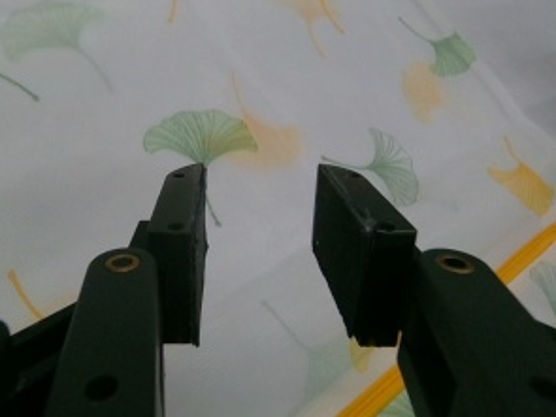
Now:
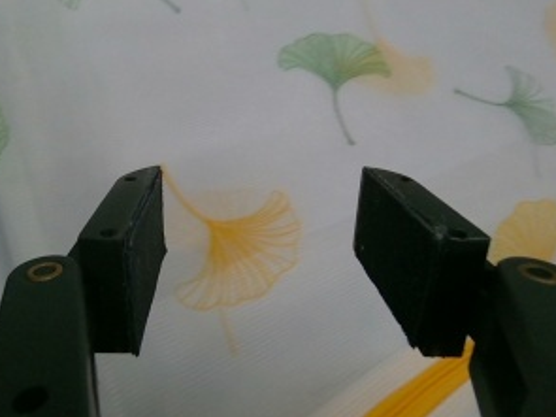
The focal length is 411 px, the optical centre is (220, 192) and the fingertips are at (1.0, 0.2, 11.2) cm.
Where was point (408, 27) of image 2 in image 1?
[275, 98]
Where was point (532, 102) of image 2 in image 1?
[393, 162]
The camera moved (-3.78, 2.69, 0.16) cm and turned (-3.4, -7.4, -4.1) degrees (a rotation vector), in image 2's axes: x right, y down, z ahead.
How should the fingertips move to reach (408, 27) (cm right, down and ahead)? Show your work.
In image 1: (275, 98)
Lens distortion: small
Corrected for the turn = (275, 98) rotated by (3.4, 7.4, 4.1) degrees = (339, 75)
Disparity in x = 339 - 408 = -69 px
Pixels from centre = 339 - 220 = 119 px
Depth = (focal length × move right - pixels from centre × move ahead) / disparity = (411 × (-3.78) - 119 × 0.16) / (-69) = (-1553.58 - 19.04) / (-69) = -1572.62 / (-69) = 22.8 cm
Right of the camera ≈ 10.5 cm
Down from the camera ≈ -9.3 cm
From the fingertips = (right, down, depth) - fingertips = (10.5, -9.3, 22.8) - (1.0, 0.2, 11.2) = (9.5, -9.5, 11.6) cm
Between the fingers? no
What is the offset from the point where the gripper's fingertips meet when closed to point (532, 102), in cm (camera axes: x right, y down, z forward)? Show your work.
In image 1: (393, 162)
Lens distortion: small
Corrected for the turn = (393, 162) rotated by (3.4, 7.4, 4.1) degrees = (463, 150)
Disparity in x = 463 - 532 = -69 px
Pixels from centre = 463 - 220 = 243 px
Depth = (focal length × move right - pixels from centre × move ahead) / disparity = (411 × (-3.78) - 243 × 0.16) / (-69) = (-1553.58 - 38.88) / (-69) = -1592.46 / (-69) = 23.1 cm
Right of the camera ≈ 17.8 cm
Down from the camera ≈ -5.1 cm
From the fingertips = (right, down, depth) - fingertips = (17.8, -5.1, 23.1) - (1.0, 0.2, 11.2) = (16.8, -5.3, 11.9) cm
Between the fingers? no
